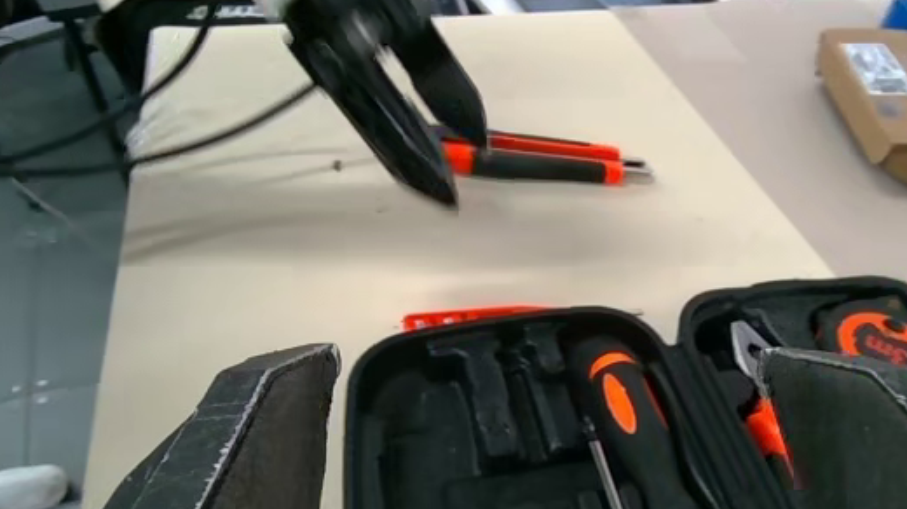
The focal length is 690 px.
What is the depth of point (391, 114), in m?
0.30
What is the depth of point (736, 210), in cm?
42.2
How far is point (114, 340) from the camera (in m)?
0.33
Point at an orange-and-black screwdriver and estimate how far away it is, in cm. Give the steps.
Location: (616, 398)
Edge pixels: (608, 453), (667, 425)
Apparent span = √((667 - 608)² + (453 - 425)²) = 65 px
True span ≈ 2.6 cm
Distance from the camera = focal length × true span / apparent span = 690 × 2.6 / 65 = 27.6 cm
